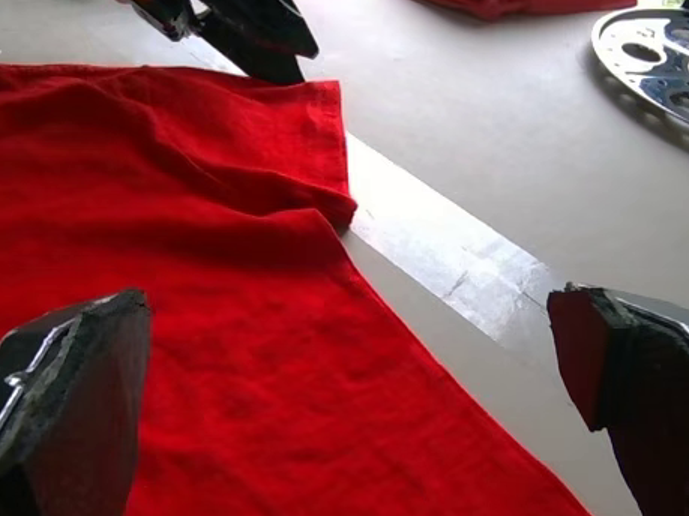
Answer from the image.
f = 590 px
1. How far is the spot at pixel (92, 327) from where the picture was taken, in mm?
I'd say 76 mm.
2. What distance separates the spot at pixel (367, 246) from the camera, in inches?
Its depth is about 10.7 in.
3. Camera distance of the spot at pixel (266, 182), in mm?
It's about 277 mm away.
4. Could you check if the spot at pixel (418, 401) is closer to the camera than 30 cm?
yes
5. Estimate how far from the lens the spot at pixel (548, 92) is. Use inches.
Roughly 15.6 in from the viewpoint.
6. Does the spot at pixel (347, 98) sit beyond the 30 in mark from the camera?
no
